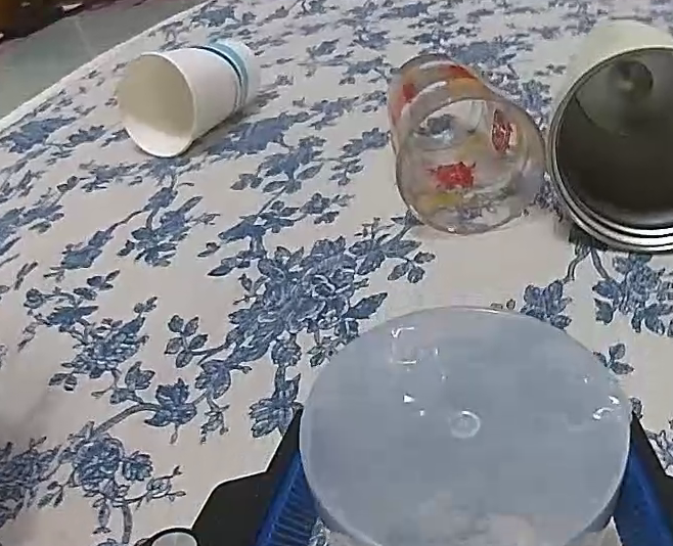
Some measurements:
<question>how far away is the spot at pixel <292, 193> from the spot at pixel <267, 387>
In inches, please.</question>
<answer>Roughly 5.3 inches in a straight line.</answer>
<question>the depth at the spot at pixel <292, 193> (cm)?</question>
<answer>Depth: 33.0 centimeters.</answer>
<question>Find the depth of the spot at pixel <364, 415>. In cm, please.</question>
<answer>Approximately 10.5 centimeters.</answer>
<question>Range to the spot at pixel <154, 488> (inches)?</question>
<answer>The depth is 7.6 inches.</answer>
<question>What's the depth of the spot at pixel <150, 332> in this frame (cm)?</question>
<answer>About 25.6 centimeters.</answer>
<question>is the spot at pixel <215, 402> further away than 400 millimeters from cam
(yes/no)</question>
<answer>no</answer>
